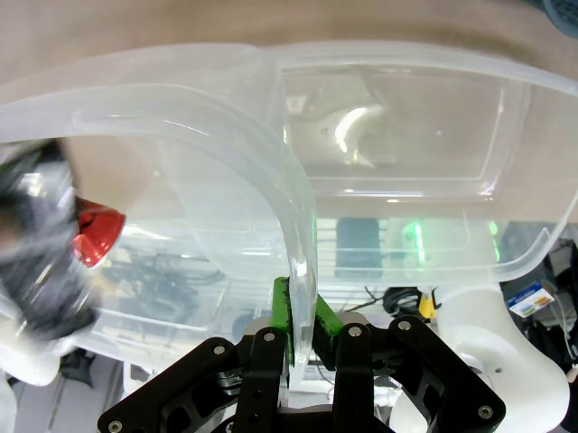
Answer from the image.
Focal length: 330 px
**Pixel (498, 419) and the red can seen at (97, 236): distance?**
~13.1 inches

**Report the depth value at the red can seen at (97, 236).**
~11.3 inches

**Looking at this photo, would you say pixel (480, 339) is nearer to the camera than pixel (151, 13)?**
no

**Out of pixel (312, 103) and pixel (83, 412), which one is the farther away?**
pixel (83, 412)

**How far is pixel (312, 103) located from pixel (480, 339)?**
~13.9 inches

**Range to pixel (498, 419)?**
~2.4 inches

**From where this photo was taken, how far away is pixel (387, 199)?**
~13.7 inches

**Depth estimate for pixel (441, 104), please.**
~10.2 inches

